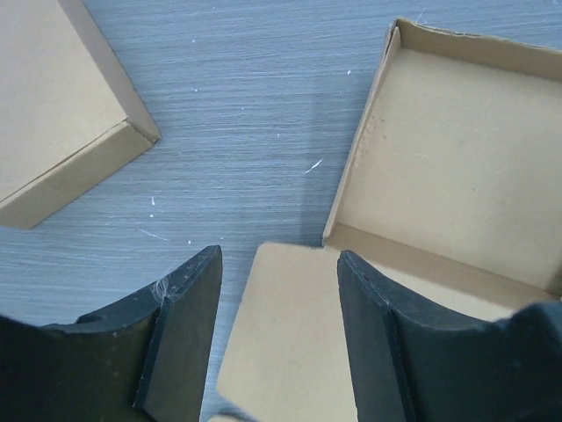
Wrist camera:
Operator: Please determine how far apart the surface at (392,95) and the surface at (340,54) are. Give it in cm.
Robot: Approx. 9.2 centimetres.
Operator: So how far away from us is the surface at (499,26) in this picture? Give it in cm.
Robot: Approx. 39.3 centimetres.
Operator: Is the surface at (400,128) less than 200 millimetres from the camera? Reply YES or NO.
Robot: NO.
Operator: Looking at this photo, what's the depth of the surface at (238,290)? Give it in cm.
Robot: Approx. 35.9 centimetres.
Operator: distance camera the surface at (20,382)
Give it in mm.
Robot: Approx. 41 millimetres.
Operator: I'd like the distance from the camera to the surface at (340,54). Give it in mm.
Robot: Approx. 409 millimetres.
